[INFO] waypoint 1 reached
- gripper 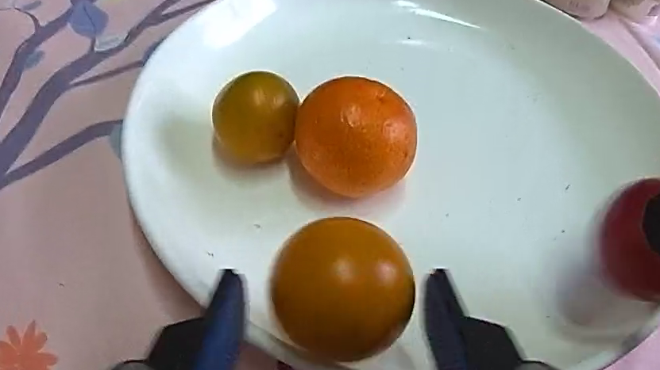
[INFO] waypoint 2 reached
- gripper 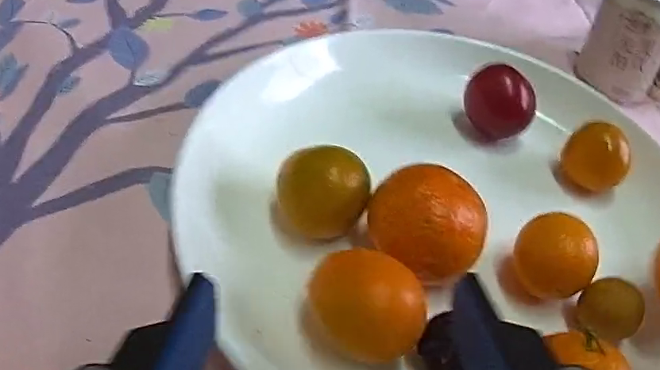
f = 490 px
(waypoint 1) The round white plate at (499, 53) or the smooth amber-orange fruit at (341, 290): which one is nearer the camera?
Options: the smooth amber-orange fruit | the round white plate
the smooth amber-orange fruit
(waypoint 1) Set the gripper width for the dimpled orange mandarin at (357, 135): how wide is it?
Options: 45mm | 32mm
45mm
